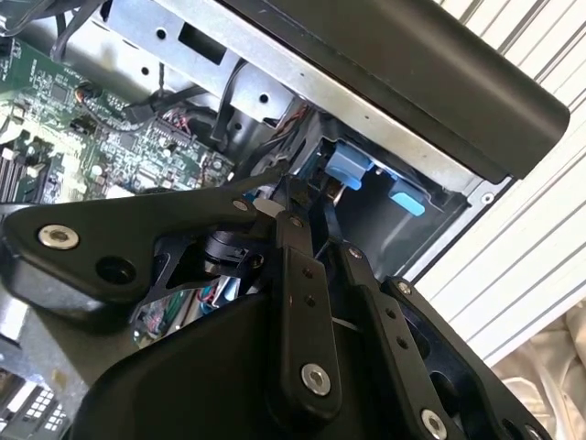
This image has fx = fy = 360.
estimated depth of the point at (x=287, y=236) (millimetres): 107
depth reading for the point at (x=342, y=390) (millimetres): 72
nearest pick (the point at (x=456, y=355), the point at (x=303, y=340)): point at (x=303, y=340)
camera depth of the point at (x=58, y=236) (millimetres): 67
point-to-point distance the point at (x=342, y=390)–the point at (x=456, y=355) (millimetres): 39
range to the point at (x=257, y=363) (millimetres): 70
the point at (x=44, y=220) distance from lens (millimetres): 69
